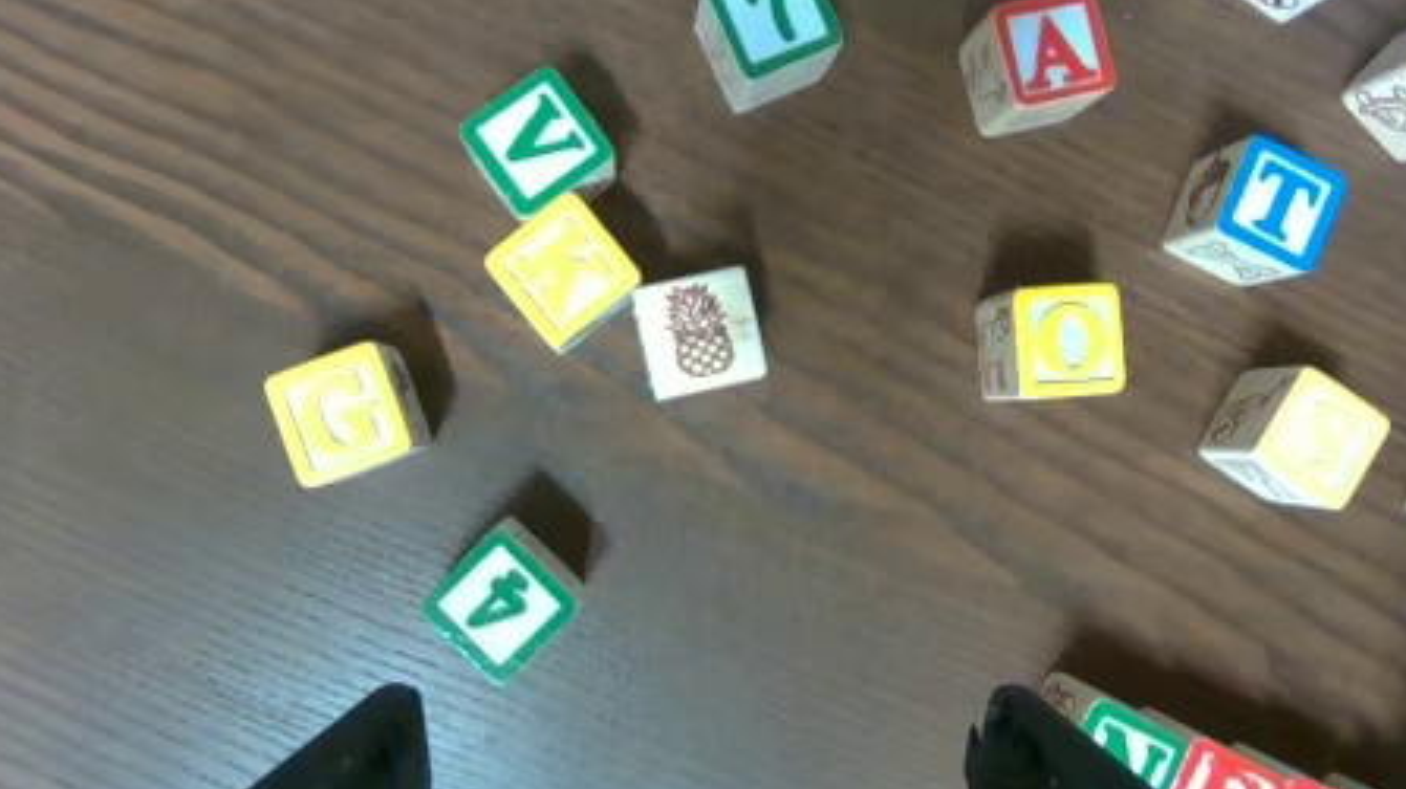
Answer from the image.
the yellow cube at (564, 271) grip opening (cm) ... 2.9
